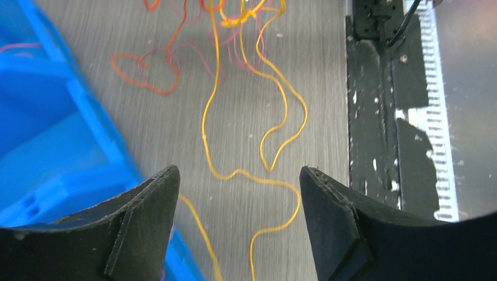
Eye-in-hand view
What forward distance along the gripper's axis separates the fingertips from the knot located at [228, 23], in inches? Approximately 11.7 in.
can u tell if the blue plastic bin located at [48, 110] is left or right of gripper Left.
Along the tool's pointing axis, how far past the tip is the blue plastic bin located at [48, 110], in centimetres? Approximately 15.7 cm.
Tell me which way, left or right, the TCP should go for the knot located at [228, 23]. Left.
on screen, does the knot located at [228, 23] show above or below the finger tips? Above.
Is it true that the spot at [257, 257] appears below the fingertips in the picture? Yes.
